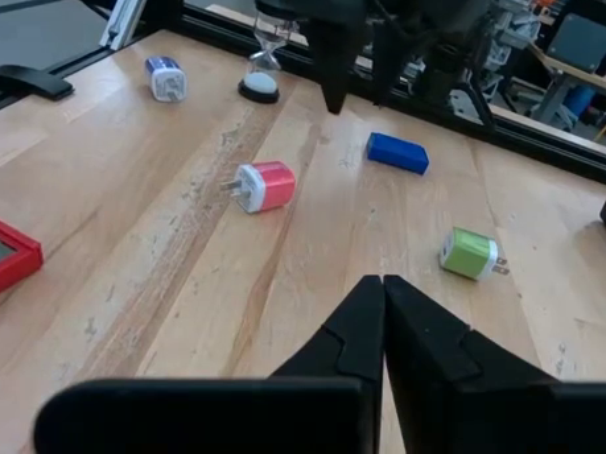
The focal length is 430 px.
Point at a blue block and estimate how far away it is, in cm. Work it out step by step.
Pixel: (391, 151)
Opposite edges: (367, 144), (428, 162)
Span in the image = √((428 - 367)² + (162 - 144)²) = 64 px
Actual span ≈ 6.6 cm
Distance from the camera = focal length × actual span / span in the image = 430 × 6.6 / 64 = 44.3 cm
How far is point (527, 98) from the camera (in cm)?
392.6
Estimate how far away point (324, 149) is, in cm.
42.7
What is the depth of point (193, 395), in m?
0.034
